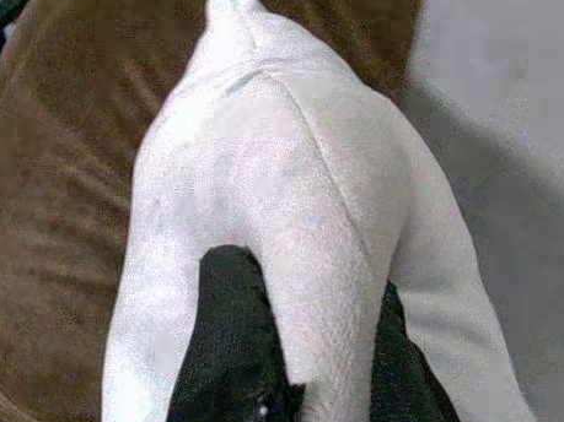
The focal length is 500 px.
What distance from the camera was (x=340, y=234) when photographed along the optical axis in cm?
6.7

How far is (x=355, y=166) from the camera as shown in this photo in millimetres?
76

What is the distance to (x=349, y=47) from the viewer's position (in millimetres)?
408

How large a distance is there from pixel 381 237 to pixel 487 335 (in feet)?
0.197

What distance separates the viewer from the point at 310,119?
0.084 meters

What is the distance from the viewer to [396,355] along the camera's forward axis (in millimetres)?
65

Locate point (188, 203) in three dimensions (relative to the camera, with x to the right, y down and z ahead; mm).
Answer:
(-23, -2, 120)

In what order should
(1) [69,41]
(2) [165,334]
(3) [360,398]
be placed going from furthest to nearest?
(1) [69,41], (2) [165,334], (3) [360,398]

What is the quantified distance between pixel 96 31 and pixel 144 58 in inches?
2.11

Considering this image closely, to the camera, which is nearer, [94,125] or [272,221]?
[272,221]

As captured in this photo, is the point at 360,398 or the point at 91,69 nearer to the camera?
the point at 360,398

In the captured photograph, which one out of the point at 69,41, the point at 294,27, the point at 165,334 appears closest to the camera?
the point at 165,334

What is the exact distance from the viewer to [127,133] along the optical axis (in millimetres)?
495

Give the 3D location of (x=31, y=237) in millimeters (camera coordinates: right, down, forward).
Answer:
(-263, 28, 511)

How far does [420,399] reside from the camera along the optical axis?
0.202ft

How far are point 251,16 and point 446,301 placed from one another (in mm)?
140

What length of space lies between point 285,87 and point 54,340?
1.686 feet

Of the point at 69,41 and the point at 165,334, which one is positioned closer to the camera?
the point at 165,334

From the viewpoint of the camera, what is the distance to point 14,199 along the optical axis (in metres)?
0.507

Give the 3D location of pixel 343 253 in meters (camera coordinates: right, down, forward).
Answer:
(0.008, 0.006, 0.066)

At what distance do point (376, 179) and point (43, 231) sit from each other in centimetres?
51.3

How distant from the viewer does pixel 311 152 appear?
7.7cm

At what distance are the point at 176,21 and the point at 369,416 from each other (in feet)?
1.444
